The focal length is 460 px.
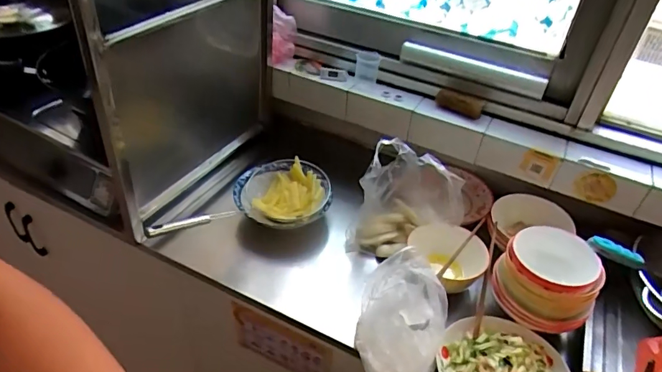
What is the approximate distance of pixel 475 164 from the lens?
1.007 metres

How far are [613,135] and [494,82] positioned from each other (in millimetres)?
259

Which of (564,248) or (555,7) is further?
(555,7)

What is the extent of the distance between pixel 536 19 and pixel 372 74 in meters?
0.359

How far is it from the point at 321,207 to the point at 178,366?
1.630 ft

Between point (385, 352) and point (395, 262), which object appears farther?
point (395, 262)

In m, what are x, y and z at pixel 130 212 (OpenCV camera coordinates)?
(-0.379, 0.050, 0.873)

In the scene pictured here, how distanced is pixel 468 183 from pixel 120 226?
2.557 ft

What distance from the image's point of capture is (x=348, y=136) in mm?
1202

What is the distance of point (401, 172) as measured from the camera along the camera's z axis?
872mm

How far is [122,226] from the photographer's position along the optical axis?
0.930 meters

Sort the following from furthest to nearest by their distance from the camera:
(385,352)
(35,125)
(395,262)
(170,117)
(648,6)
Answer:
1. (170,117)
2. (35,125)
3. (648,6)
4. (395,262)
5. (385,352)

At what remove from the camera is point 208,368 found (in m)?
1.016

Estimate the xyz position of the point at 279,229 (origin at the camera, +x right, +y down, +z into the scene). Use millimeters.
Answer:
(-105, 89, 933)

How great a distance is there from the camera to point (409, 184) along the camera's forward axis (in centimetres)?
90.2

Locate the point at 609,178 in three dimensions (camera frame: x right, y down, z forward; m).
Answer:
(0.541, -0.014, 0.896)

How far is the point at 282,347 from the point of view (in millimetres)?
874

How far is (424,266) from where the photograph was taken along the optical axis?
2.257ft

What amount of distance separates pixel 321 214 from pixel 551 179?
474mm

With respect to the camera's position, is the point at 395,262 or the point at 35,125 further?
the point at 35,125

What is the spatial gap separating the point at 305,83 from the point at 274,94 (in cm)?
11.7

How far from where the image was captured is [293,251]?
0.930 metres

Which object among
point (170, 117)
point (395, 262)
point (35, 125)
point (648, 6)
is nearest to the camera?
point (395, 262)
